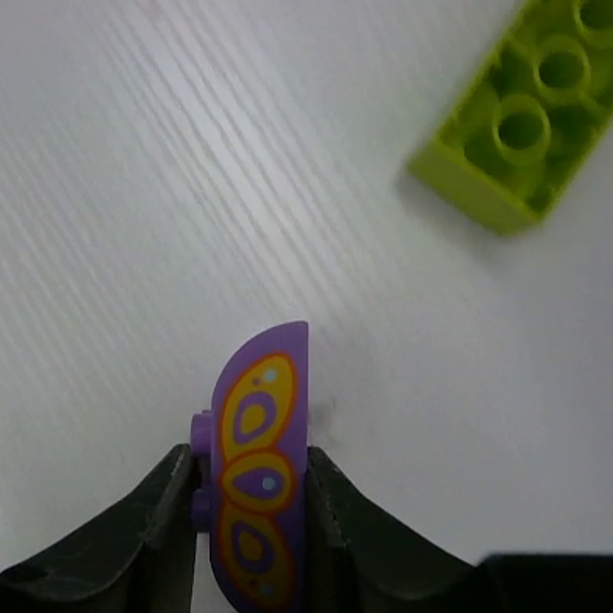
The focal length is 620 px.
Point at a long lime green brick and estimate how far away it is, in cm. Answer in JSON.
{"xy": [549, 110], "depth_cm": 13.6}
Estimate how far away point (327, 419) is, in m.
0.15
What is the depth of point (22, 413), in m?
0.15
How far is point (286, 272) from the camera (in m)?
0.15
